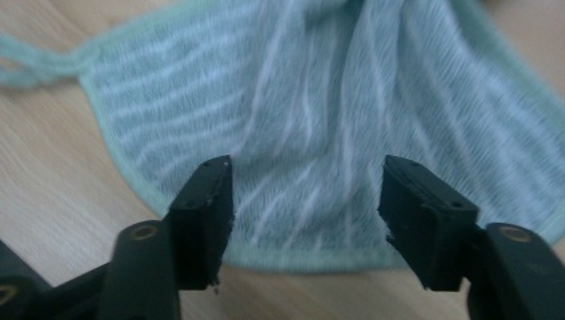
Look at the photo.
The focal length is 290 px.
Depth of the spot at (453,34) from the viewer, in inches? 5.2 in
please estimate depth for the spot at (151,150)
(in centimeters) 12.8 cm
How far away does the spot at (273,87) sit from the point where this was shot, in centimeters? 10.9 cm
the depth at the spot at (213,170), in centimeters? 8.7 cm
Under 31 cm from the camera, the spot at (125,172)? Yes
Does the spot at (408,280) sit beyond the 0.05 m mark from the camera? Yes
